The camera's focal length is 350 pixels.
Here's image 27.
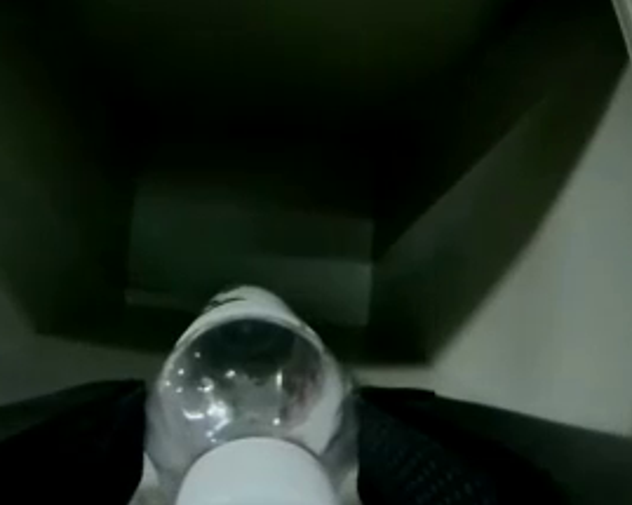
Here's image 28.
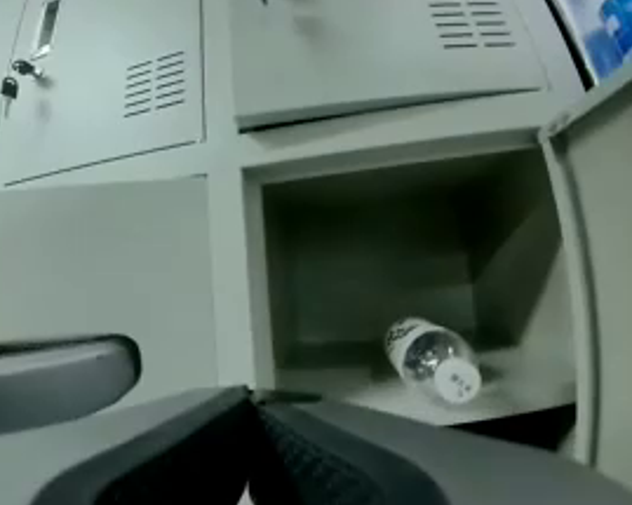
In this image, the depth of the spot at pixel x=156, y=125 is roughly 28.5 cm.
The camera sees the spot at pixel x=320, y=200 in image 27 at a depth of 45.9 cm.
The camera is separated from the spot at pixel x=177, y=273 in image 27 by 43.5 cm.
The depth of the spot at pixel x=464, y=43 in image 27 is 21.5 cm.
